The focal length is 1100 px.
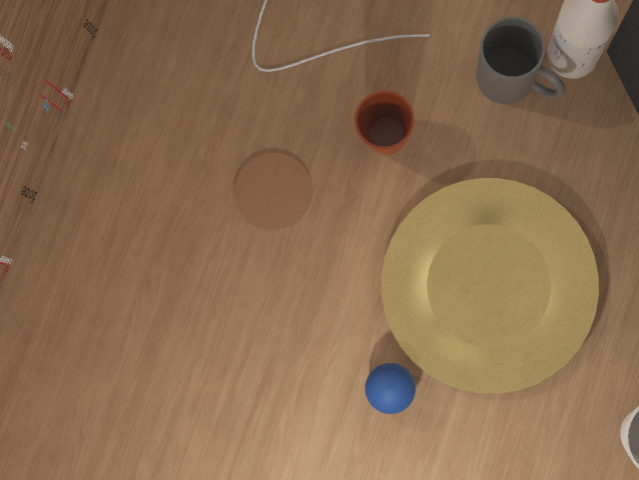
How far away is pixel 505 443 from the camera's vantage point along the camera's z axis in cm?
123.6

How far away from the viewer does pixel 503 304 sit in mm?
1252

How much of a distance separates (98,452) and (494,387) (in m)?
0.460

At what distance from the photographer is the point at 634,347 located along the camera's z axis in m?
1.235

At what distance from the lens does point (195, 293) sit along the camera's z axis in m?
1.293

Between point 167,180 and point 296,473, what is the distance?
373 millimetres

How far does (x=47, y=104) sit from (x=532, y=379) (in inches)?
24.94

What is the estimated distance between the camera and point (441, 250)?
1267mm

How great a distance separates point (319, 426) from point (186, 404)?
0.157 metres

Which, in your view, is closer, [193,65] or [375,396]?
[375,396]

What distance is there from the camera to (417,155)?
1.289 m

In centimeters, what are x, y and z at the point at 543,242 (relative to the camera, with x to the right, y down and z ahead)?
(25.6, 0.3, 125.4)

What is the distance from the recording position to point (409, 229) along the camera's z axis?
4.149 feet

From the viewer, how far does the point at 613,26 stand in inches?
44.89

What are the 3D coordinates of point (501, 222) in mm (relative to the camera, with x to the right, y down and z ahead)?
(209, -20, 1263)

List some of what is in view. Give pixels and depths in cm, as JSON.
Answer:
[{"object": "mug", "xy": [513, 58], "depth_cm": 128.8}, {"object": "ball", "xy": [389, 388], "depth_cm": 120.0}]
